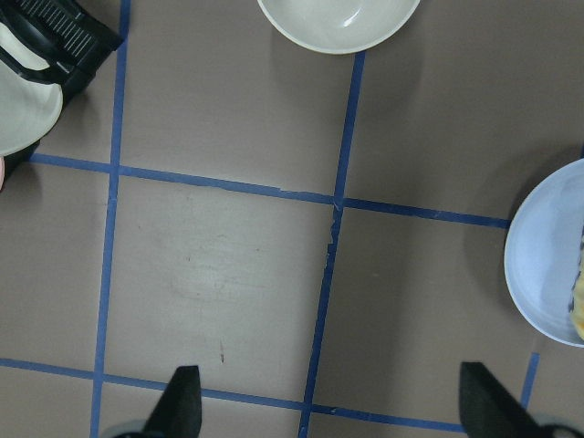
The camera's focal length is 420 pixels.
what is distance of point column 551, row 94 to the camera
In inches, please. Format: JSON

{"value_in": 16.7}

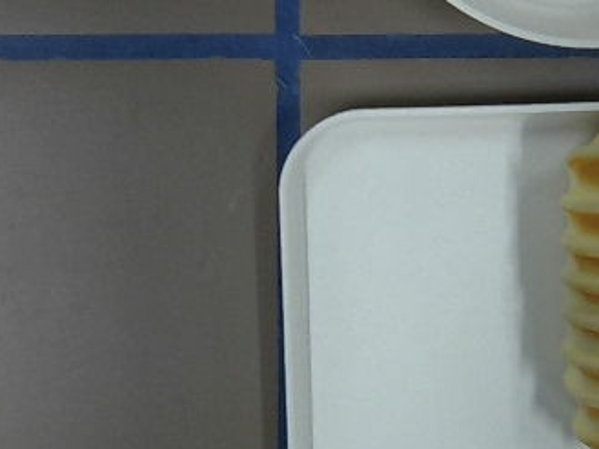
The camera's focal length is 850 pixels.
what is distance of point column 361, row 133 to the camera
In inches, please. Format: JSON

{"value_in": 13.7}

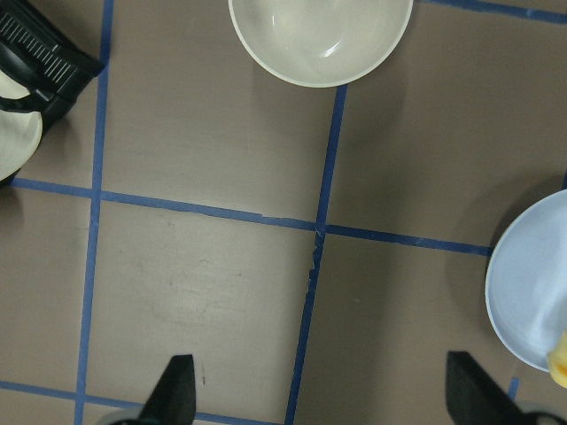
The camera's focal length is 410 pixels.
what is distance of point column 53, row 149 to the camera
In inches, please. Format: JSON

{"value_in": 16.8}

